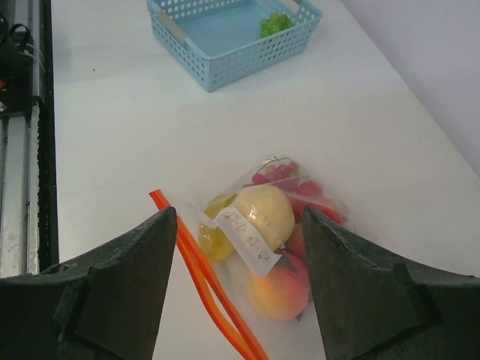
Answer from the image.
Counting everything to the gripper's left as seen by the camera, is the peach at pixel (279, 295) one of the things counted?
no
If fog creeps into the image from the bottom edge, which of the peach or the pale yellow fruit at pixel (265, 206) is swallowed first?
the peach
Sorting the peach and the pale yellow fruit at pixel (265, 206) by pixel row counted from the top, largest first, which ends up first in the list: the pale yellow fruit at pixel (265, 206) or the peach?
the peach
